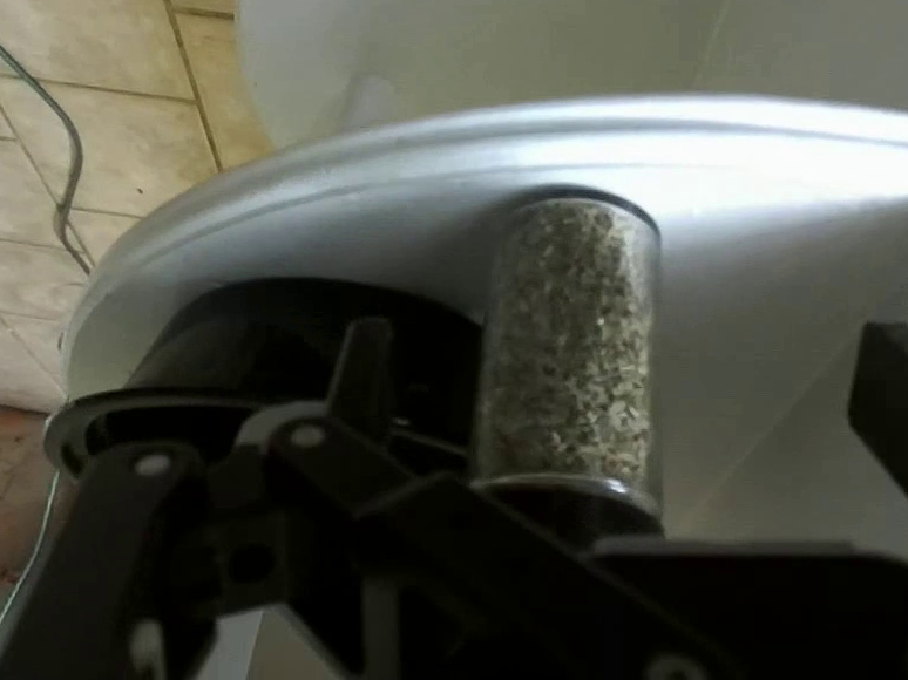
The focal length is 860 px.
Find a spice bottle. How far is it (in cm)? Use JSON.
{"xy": [570, 341], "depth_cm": 18.7}
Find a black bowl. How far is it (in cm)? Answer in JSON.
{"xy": [255, 341], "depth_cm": 23.8}
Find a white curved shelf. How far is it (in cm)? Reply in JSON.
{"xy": [794, 145], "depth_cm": 19.9}
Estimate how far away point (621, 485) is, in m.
0.171
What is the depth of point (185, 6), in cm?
102.6
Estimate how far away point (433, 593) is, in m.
0.085
